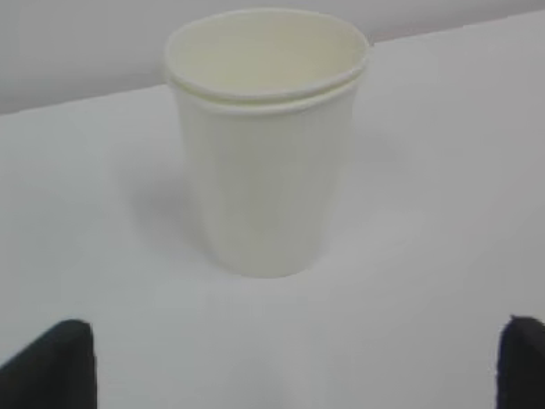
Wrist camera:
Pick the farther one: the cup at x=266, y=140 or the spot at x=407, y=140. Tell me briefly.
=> The spot at x=407, y=140 is the farther one.
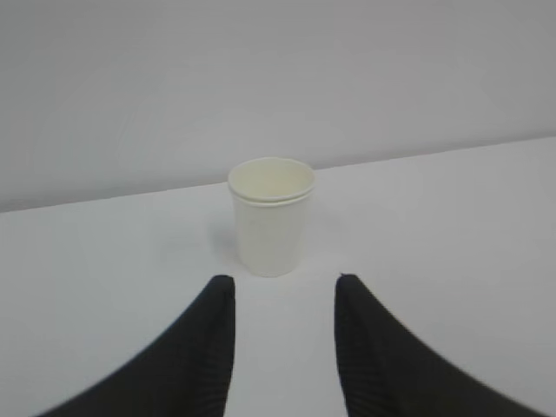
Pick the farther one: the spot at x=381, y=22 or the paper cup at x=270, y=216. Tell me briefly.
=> The spot at x=381, y=22 is the farther one.
